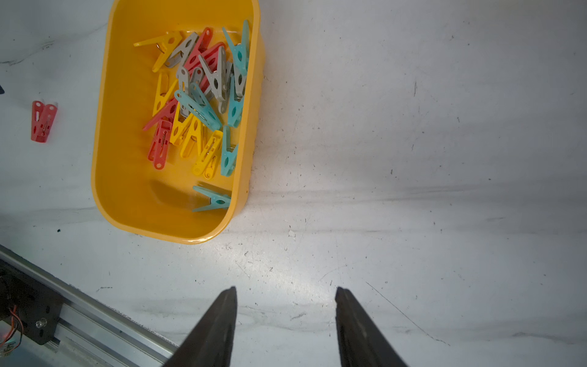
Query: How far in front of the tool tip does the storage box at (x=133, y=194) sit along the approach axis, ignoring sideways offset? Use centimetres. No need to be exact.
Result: 16 centimetres.
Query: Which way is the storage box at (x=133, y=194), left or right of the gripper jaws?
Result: Left.
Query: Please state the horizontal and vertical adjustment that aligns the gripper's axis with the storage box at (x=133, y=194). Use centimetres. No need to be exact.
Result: Left: 19 centimetres / down: 4 centimetres.
